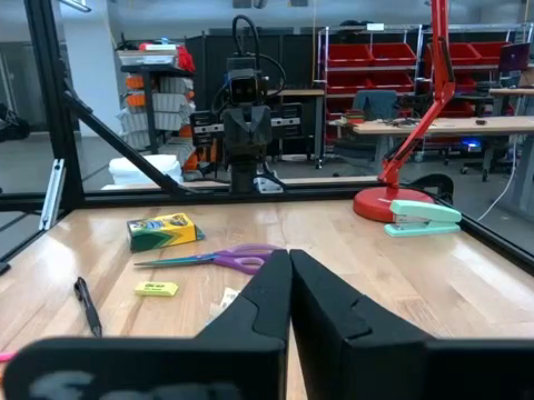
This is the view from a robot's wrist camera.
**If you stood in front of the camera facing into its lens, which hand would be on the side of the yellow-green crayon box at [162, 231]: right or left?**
Right

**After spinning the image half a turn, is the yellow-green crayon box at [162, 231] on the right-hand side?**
Yes

